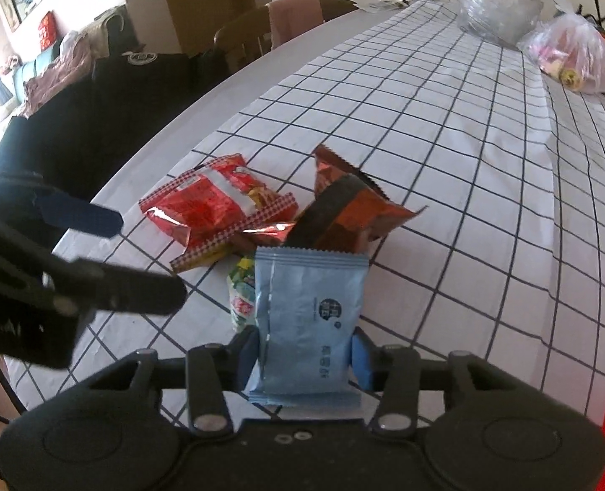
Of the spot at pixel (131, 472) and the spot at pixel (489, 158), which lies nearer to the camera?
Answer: The spot at pixel (131, 472) is closest.
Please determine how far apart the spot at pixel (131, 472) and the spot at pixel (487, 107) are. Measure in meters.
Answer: About 0.433 m apart.
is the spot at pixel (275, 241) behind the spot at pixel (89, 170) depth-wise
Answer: nope
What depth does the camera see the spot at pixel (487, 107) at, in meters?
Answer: I'd say 0.311 m.
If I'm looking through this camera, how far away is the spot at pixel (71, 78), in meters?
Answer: Depth: 1.102 m.
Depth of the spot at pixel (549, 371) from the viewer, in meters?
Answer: That's 0.140 m.
